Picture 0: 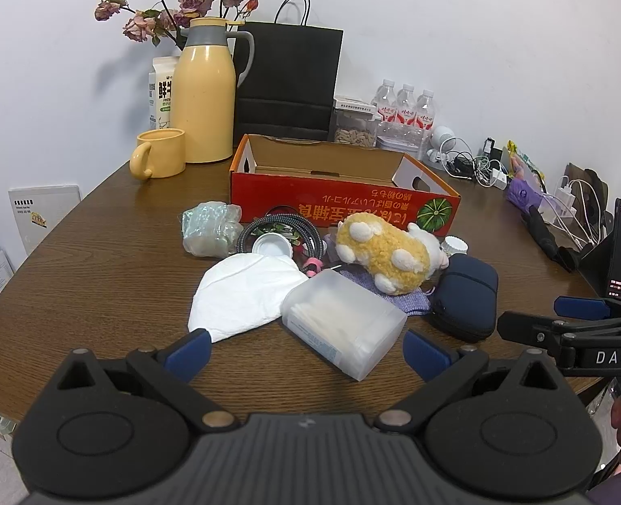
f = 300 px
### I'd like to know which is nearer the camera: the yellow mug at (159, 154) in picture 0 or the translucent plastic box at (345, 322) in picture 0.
the translucent plastic box

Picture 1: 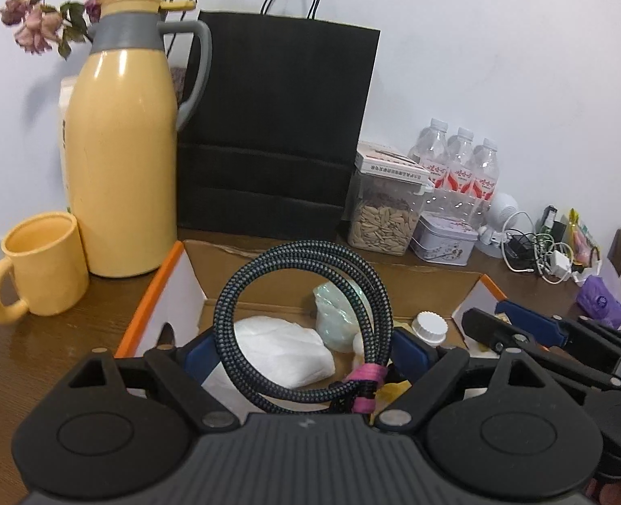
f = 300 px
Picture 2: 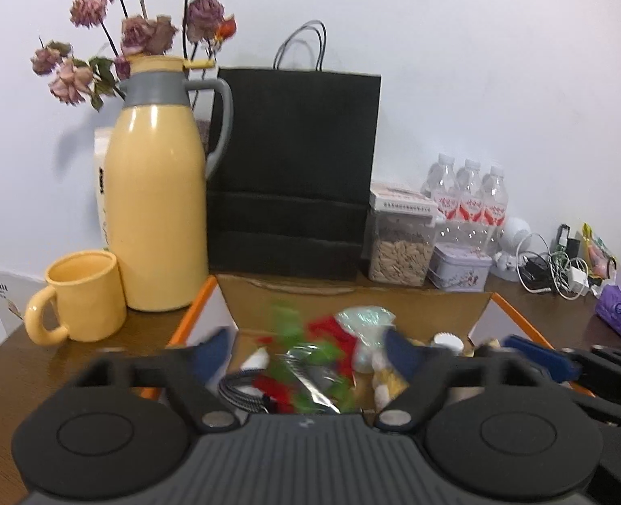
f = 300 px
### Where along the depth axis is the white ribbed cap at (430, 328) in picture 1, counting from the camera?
29.8 centimeters

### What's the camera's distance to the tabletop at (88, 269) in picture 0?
27.4 centimeters

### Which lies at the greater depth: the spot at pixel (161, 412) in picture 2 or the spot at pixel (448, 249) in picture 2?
the spot at pixel (448, 249) in picture 2

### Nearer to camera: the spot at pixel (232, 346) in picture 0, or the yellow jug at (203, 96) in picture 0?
the spot at pixel (232, 346) in picture 0

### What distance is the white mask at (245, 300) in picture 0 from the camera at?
25.3 centimeters

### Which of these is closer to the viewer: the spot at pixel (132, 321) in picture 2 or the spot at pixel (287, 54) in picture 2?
the spot at pixel (132, 321) in picture 2

